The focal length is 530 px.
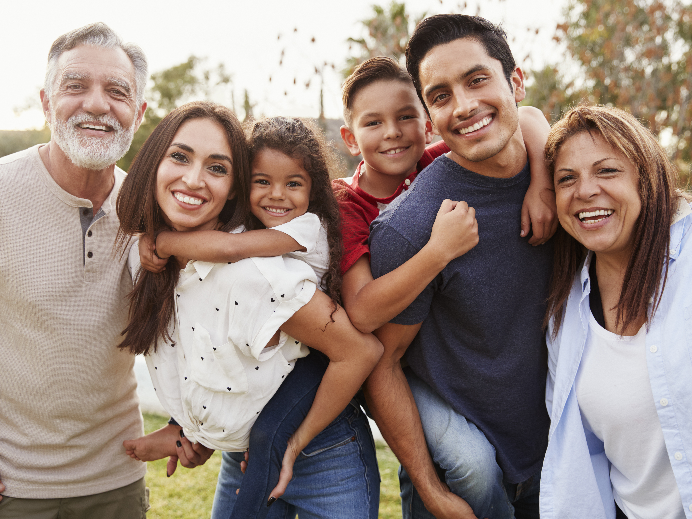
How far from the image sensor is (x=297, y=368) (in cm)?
236

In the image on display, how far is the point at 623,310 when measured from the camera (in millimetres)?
2082

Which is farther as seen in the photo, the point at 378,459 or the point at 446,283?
the point at 378,459

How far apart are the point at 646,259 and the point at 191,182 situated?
1.85 meters

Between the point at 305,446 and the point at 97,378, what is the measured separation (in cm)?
119

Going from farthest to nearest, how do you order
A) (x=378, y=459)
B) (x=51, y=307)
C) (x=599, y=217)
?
(x=378, y=459) > (x=51, y=307) > (x=599, y=217)

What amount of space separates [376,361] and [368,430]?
1.52ft

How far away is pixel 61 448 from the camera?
272 cm

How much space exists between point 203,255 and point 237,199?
458 millimetres

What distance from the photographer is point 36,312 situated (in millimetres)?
2593

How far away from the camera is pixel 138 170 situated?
2.36 metres

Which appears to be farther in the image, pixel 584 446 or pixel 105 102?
pixel 105 102

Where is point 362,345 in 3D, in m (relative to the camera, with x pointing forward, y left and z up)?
(2.21, -0.07, -0.36)

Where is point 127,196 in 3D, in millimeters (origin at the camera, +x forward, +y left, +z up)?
(2376, 967, 278)

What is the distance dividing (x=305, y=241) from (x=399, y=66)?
126cm

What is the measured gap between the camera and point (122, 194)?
240 cm

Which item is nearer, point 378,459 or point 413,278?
point 413,278

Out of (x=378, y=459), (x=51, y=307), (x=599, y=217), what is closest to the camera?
(x=599, y=217)

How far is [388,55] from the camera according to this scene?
699 cm

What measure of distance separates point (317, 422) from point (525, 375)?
37.8 inches

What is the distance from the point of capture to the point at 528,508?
2672mm

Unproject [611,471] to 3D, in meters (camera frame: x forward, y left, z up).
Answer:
(2.26, -1.13, -0.90)

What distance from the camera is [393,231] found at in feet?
7.58
